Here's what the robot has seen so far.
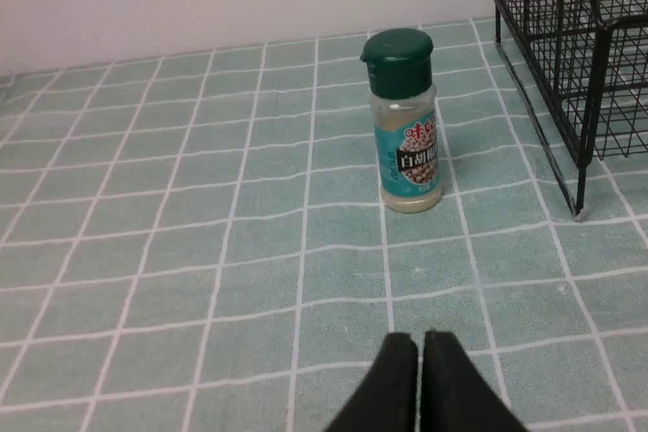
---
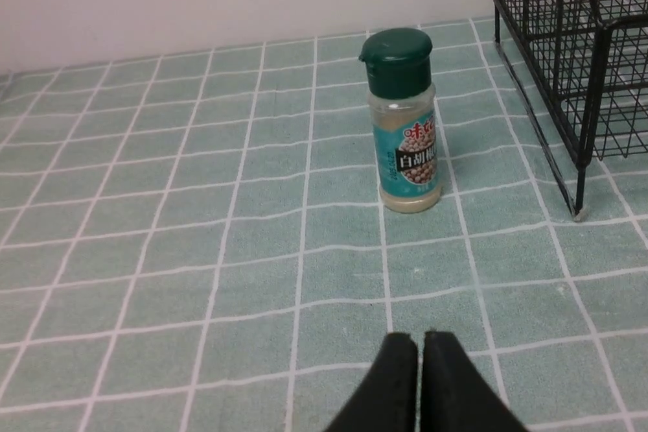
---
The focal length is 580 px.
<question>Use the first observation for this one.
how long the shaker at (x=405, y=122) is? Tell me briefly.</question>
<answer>The length of the shaker at (x=405, y=122) is about 106 millimeters.</answer>
